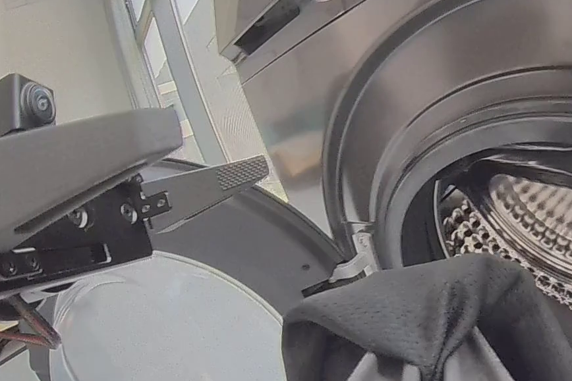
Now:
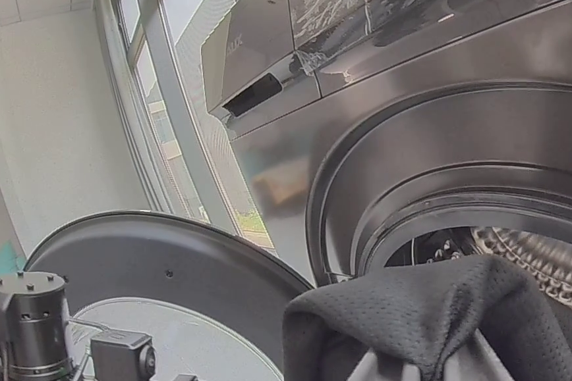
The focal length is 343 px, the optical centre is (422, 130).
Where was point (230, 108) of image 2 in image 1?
[244, 44]
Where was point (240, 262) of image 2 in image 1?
[251, 209]
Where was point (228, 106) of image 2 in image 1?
[241, 42]
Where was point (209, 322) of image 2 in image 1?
[217, 275]
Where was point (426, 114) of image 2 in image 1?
[464, 17]
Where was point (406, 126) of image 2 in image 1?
[440, 32]
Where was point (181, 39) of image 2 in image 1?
[190, 16]
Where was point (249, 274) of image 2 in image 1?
[260, 220]
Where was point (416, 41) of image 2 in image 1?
out of view
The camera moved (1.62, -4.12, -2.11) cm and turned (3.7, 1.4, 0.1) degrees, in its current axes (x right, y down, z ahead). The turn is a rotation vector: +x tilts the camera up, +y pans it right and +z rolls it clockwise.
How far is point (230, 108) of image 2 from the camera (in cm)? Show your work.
In image 1: (244, 44)
Lens distortion: too large to triangulate
Depth by eye ≈ 34.0 cm
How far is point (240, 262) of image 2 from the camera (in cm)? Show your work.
In image 1: (251, 209)
Lens distortion: too large to triangulate
Depth by eye ≈ 29.4 cm
